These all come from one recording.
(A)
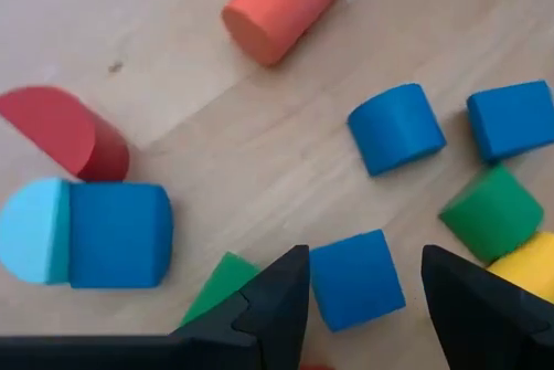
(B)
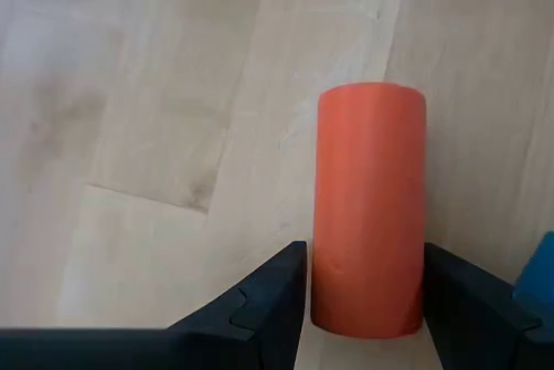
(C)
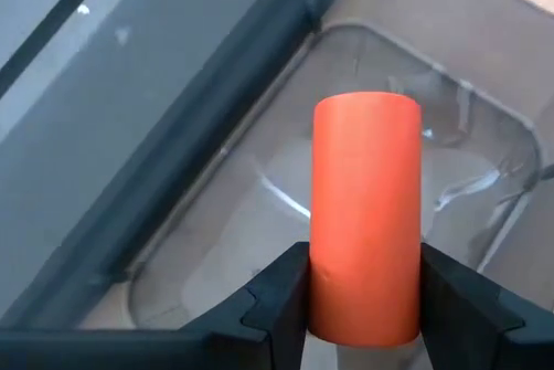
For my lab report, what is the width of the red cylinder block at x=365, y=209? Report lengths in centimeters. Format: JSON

{"result_cm": 2.8}

